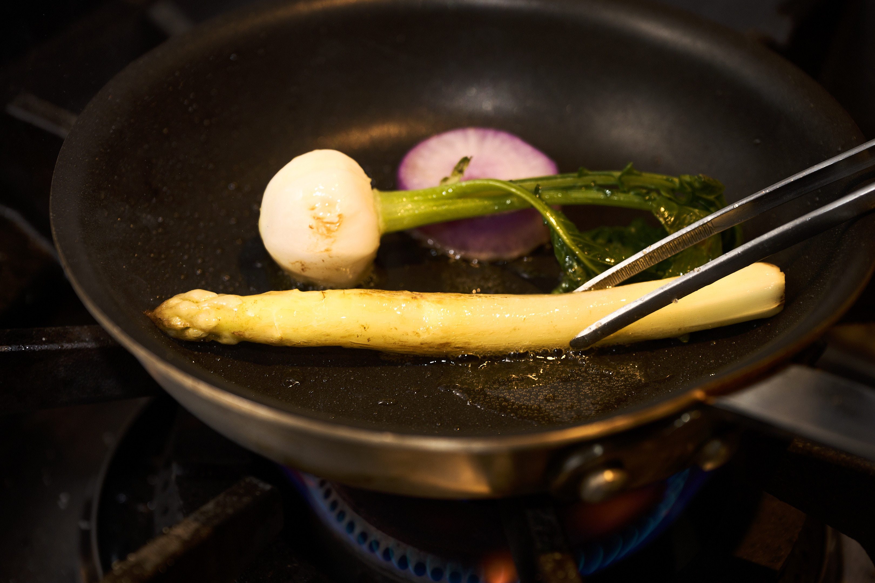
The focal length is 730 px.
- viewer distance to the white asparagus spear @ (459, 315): 8.1 inches
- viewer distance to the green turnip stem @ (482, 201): 9.6 inches
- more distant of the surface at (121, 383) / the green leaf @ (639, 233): The green leaf @ (639, 233)
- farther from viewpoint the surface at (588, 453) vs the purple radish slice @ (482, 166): The purple radish slice @ (482, 166)
